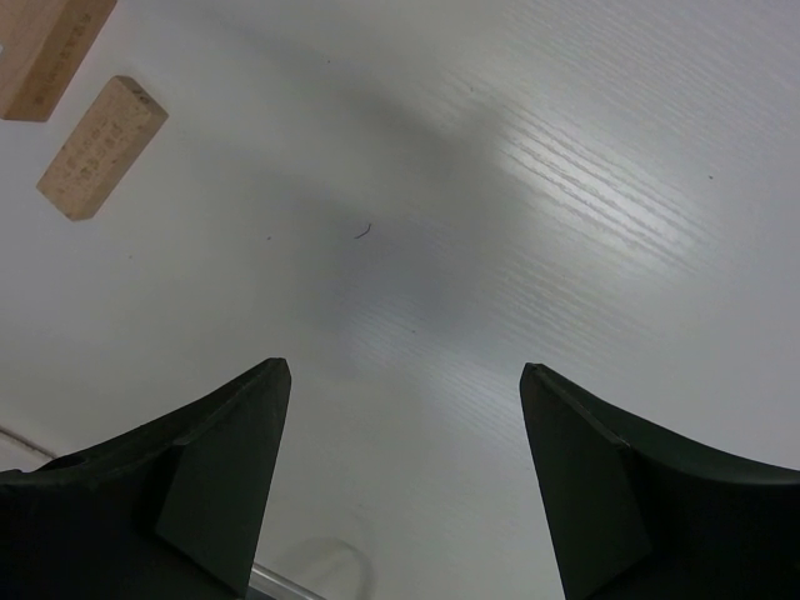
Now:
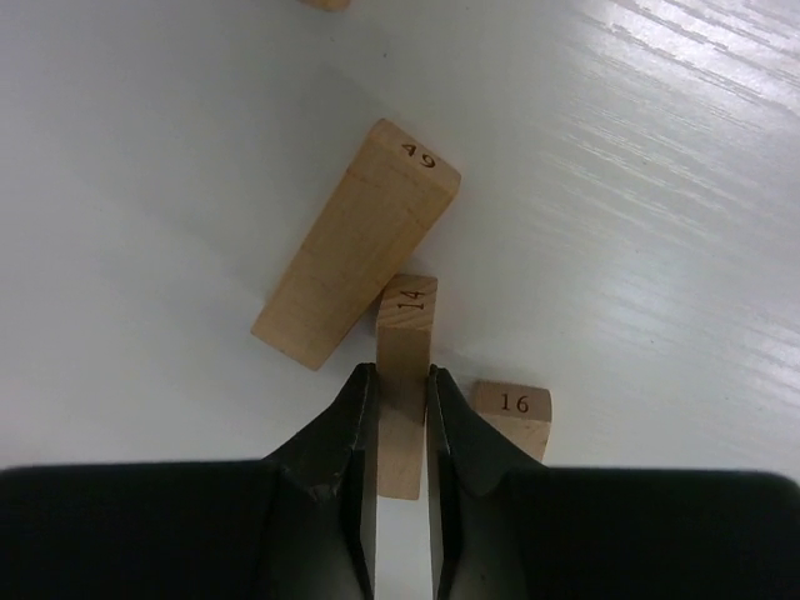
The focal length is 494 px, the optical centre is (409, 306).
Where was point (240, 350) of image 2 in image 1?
out of view
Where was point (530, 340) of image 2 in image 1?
[166, 56]
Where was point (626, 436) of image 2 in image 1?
[236, 147]
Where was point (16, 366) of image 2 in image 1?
out of view
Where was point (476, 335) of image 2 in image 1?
[134, 52]
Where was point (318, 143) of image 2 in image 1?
out of view
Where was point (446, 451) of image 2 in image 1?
on the gripper
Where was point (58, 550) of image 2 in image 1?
on the gripper
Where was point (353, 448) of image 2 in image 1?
on the gripper
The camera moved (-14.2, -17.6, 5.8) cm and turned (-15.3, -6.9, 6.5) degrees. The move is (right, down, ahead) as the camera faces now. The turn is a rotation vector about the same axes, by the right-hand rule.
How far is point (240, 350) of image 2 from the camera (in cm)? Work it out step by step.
Match in image 1: out of view, so can't triangulate
Estimated depth ≈ 17.5 cm
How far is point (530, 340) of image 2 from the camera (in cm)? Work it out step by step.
Match in image 1: (166, 56)
Lens distortion: small
Corrected for the turn = (166, 56) rotated by (15.3, 6.9, -6.5) degrees = (162, -85)
Parallax in y = -85 − 340 = -425 px
Pixels from centre = -85 − 306 = -391 px
Depth = (focal length × move down − pixels from centre × move ahead) / parallax = (494 × (-17.6) − (-391) × 5.8) / (-425) = (-8694.4 − (-2267.8)) / (-425) = -6426.6 / (-425) = 15.1 cm
